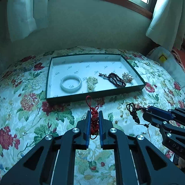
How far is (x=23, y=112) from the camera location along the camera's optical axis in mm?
196

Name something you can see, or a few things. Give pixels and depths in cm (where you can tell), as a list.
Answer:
- white bangle (71, 84)
- gold brooch (128, 77): 31.4 cm
- red knotted cord charm (94, 121)
- green-rimmed tray (95, 96): 25.0 cm
- pillow (173, 67)

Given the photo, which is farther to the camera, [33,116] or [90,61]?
[90,61]

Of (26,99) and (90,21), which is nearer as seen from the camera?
(26,99)

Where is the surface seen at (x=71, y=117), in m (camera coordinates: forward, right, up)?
(0.214, -0.055, -0.063)

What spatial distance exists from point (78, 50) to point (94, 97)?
0.324 m

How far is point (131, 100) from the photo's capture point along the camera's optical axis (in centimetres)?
26.7

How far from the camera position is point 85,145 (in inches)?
2.45

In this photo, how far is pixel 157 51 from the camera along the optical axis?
56.7 centimetres

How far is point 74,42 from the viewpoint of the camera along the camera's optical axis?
1.662 feet

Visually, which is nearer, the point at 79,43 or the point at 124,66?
the point at 124,66

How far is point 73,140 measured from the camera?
0.066 meters

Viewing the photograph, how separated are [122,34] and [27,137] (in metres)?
0.797

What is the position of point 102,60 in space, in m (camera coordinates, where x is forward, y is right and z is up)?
(0.390, 0.046, 0.147)

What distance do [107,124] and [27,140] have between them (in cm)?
21.1

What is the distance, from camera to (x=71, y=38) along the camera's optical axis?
48.0 cm

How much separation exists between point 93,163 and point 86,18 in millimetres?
672

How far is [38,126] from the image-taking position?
182 mm
